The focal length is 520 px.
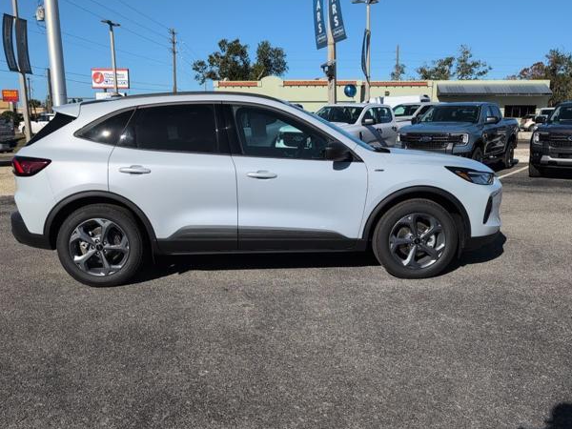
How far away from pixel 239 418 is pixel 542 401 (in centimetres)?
170

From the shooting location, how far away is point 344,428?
2672 mm

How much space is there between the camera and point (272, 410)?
283 cm

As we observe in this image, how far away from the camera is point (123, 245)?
15.4 ft

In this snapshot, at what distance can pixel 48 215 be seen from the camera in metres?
4.60

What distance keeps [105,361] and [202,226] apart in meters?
1.59

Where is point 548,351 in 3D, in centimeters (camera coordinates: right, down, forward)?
(178, 93, 347)

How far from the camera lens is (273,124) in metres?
4.79

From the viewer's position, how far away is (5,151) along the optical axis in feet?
49.2

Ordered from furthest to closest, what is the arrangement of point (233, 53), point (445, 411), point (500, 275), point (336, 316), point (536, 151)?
point (233, 53), point (536, 151), point (500, 275), point (336, 316), point (445, 411)

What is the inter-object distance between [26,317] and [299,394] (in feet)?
8.03

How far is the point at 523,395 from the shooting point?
2.95 metres

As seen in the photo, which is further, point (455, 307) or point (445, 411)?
point (455, 307)

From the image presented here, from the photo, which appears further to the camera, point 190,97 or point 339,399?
point 190,97

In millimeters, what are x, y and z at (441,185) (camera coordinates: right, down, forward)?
(1459, -272, 4818)

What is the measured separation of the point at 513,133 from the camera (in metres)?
14.1

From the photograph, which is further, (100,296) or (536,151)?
(536,151)

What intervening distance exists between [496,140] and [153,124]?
32.9 ft

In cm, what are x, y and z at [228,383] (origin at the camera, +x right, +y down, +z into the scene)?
(-35, 102, 312)

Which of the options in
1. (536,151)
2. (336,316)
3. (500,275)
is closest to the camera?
(336,316)

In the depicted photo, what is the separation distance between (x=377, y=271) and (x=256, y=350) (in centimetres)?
203

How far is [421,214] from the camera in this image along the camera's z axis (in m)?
4.84

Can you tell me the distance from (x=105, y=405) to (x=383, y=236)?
287cm
